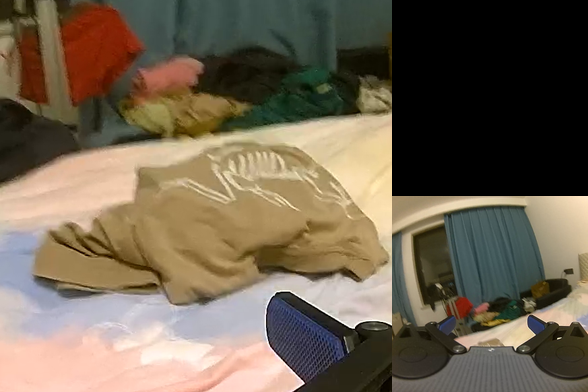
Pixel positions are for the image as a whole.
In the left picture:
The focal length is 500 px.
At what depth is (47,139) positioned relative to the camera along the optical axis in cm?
78.1

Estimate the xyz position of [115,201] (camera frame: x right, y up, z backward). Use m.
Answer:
(-0.109, -0.008, -0.679)

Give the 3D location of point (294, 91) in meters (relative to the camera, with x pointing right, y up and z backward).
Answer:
(0.313, 0.319, -1.520)

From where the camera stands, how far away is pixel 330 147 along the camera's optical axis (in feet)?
2.635

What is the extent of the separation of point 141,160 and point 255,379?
503 millimetres

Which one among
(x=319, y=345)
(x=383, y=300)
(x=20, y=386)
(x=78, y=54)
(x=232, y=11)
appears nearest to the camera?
(x=319, y=345)

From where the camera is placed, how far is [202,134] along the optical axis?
4.778 ft

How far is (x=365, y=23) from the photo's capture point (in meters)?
1.915

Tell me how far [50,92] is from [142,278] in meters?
0.901

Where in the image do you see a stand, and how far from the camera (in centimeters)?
[51, 53], 120.6 centimeters

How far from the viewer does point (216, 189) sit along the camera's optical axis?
51.4 centimetres

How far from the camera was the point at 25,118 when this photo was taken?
0.730 m

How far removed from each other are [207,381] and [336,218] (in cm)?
24.0

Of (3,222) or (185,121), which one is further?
(185,121)

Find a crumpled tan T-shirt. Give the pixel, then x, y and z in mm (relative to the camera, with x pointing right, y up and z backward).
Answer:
(210,225), at (14, -28, -488)

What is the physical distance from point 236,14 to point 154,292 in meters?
1.504

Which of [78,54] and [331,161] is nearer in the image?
[331,161]

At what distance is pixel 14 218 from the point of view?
2.064 feet

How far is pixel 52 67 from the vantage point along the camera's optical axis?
1.221 m
